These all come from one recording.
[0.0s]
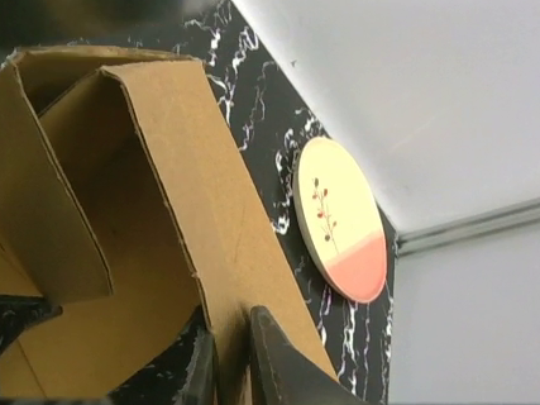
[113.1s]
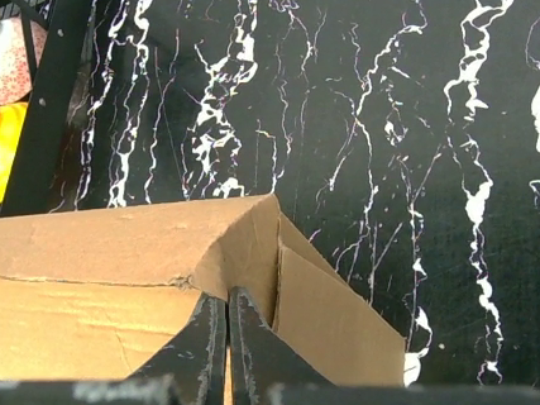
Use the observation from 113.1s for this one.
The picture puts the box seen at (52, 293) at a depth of 8 inches.
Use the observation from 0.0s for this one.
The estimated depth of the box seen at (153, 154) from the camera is 5 inches.
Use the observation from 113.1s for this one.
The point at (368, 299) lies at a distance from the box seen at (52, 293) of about 8 inches.
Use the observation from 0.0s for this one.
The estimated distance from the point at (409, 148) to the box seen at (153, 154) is 26 inches.
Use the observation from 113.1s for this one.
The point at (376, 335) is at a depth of 9 inches.
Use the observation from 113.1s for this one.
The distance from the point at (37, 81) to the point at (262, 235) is 17 inches.
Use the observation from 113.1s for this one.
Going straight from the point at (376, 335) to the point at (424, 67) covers 8 inches.
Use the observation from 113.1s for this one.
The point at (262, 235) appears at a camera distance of 6 inches.
